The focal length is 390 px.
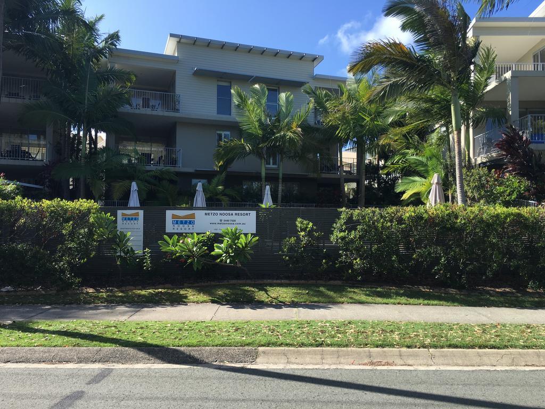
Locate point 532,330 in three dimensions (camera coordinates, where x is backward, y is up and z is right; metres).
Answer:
(-6.28, -2.03, 4.17)

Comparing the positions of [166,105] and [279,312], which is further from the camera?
[166,105]

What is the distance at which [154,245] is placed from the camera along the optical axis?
997 centimetres

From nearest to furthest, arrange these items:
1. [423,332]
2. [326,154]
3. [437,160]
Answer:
1. [423,332]
2. [437,160]
3. [326,154]

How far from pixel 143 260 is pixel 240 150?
367 inches

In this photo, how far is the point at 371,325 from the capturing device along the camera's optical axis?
21.3ft

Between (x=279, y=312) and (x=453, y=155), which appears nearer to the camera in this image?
(x=279, y=312)

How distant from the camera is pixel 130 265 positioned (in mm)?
9539

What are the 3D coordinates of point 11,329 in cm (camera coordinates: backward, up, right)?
(-630, -201, -420)

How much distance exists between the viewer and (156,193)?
17.9 meters

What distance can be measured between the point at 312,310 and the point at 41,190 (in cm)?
1499

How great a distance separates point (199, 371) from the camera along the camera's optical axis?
16.1 ft

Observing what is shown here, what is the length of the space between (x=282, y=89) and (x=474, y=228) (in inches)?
625

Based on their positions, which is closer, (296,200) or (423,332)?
(423,332)

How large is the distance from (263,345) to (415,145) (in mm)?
13931

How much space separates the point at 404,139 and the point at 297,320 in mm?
13095

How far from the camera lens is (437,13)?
11.0m

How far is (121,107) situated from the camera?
18.1 metres

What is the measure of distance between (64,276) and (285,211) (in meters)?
5.44

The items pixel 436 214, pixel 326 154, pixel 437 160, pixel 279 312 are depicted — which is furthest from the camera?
pixel 326 154

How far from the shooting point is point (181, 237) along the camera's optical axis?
31.6 feet

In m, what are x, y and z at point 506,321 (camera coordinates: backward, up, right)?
(-6.93, -2.08, 4.14)

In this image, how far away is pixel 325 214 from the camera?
9.85 m
